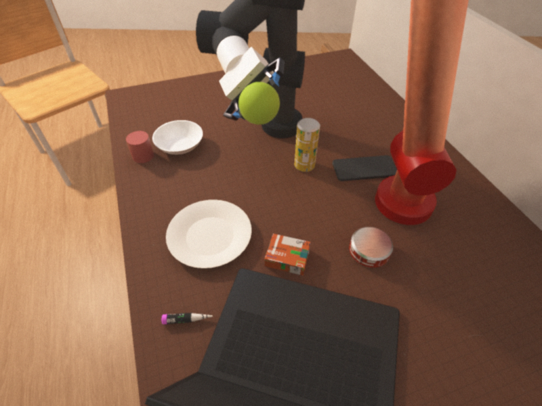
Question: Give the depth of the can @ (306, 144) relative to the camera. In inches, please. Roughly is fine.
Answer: 34

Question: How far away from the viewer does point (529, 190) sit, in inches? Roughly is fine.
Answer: 33

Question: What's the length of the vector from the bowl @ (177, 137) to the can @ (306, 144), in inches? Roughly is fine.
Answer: 15

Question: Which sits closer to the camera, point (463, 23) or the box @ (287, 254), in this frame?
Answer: point (463, 23)

